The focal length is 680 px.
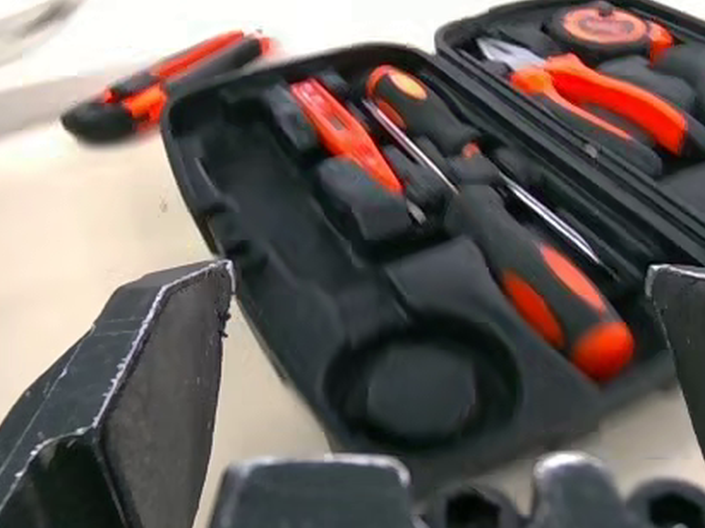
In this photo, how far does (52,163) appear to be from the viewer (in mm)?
346

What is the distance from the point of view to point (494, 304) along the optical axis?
0.215m

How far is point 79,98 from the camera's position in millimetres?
400

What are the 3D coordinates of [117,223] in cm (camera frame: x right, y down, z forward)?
(-10.2, -1.8, 30.3)

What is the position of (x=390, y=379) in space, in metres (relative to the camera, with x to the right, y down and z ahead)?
(0.012, 0.035, 0.203)

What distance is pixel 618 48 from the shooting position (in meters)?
0.351

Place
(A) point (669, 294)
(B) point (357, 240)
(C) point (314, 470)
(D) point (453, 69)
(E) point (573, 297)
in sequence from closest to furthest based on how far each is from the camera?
1. (C) point (314, 470)
2. (A) point (669, 294)
3. (E) point (573, 297)
4. (B) point (357, 240)
5. (D) point (453, 69)

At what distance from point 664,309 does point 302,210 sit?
0.665ft

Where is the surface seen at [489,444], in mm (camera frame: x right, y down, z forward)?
(36, 47, 174)

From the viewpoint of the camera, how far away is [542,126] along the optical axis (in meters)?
0.289

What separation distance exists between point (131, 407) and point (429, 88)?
300 mm

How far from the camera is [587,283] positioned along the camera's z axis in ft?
0.709

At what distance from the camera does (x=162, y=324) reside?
7.5 centimetres

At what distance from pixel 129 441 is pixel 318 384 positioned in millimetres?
131

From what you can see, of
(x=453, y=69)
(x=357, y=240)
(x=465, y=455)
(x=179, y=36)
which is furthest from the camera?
(x=179, y=36)

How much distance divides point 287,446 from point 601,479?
16.7 centimetres

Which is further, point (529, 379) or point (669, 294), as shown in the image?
point (529, 379)

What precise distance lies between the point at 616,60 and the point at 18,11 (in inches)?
16.86

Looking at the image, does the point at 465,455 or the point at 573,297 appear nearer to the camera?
the point at 465,455

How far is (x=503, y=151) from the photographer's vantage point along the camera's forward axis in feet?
0.940

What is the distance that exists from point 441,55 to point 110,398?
32.5 cm

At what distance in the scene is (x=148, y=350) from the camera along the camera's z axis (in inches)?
2.77

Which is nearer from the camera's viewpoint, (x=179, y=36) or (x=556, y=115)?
(x=556, y=115)
